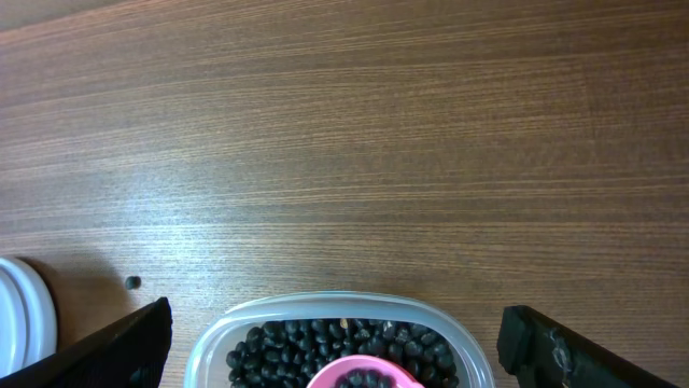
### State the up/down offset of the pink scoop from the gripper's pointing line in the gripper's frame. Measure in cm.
9.7 down

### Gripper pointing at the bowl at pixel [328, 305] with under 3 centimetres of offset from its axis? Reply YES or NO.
NO.

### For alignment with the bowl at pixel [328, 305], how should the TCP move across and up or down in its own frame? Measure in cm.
0.7 left, 5.7 down

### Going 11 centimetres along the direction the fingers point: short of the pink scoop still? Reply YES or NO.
NO.

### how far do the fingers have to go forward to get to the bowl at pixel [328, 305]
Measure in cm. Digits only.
6.9

